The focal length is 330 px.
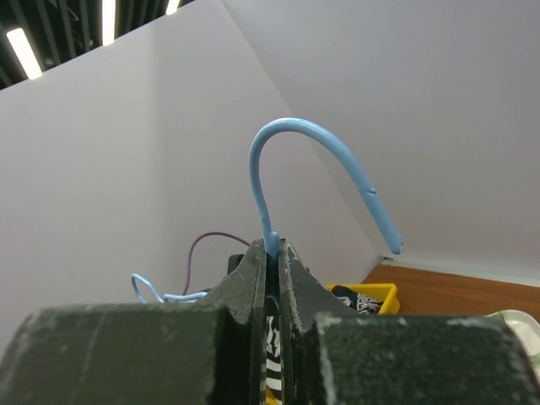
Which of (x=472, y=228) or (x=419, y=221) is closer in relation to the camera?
(x=472, y=228)

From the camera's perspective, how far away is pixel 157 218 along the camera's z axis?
0.791m

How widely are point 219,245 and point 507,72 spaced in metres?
0.686

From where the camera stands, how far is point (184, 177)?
82.4 cm

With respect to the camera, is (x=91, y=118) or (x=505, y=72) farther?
(x=91, y=118)

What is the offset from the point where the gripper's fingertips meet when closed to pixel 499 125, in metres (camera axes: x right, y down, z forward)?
(0.386, -0.160, 0.418)

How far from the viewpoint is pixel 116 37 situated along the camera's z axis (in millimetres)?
3293

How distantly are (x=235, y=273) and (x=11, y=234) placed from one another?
2.529 feet

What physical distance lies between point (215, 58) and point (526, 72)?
0.680 meters

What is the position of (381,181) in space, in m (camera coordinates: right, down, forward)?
(0.275, -0.068, 0.869)

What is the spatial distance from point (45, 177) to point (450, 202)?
0.885 m

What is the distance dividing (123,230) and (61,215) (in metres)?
0.128

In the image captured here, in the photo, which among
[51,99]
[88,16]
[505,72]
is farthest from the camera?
[88,16]

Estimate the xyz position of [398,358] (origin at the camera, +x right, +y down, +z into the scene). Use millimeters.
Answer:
(11, 14, 31)

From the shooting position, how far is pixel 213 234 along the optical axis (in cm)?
85.0

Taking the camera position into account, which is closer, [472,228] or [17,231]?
[17,231]

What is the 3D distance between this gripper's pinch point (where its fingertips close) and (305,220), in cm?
83.2

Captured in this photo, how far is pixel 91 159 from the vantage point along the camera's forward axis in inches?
28.93

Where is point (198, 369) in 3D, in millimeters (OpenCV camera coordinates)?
(-7, 16, 32)

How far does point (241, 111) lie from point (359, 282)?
62.9 centimetres

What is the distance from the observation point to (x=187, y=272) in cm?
81.6

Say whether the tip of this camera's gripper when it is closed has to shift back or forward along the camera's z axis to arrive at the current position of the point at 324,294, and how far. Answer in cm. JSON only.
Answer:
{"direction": "back", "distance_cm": 6.3}

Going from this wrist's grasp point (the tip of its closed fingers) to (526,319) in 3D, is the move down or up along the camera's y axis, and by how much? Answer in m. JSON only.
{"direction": "down", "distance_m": 0.189}

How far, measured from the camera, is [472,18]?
19.71 inches

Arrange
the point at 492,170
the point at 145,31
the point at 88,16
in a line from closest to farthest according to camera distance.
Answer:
the point at 492,170
the point at 145,31
the point at 88,16

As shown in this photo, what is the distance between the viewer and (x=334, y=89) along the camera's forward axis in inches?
31.14

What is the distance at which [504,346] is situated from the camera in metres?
0.031
